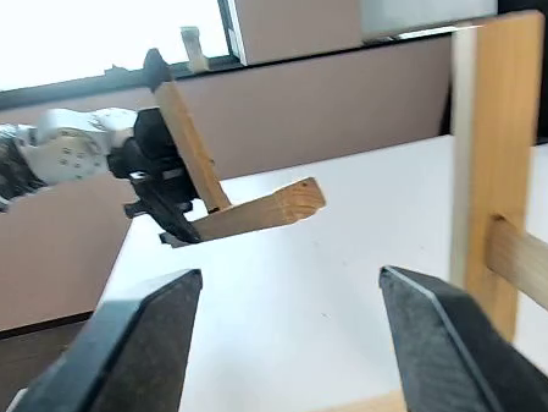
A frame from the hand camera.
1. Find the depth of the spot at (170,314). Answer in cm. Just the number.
8.0
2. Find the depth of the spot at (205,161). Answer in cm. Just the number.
28.3
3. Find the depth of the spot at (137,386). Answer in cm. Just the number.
6.4
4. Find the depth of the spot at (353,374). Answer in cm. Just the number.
29.2
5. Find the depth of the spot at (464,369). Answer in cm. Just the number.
5.5
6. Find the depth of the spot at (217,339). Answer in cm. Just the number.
37.5
